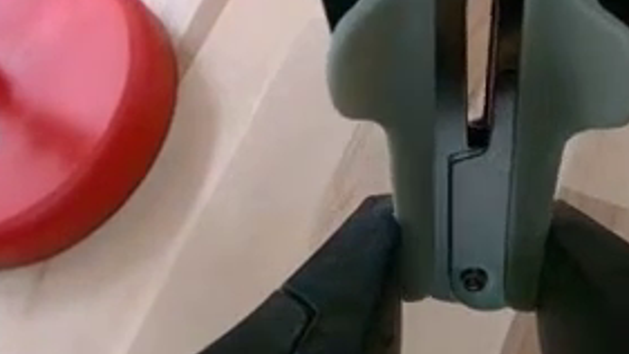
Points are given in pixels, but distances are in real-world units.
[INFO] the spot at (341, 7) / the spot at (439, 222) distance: 3.1 cm
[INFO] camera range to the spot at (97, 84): 32.4 cm
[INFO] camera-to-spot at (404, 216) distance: 9.4 cm
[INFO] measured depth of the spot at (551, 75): 7.9 cm
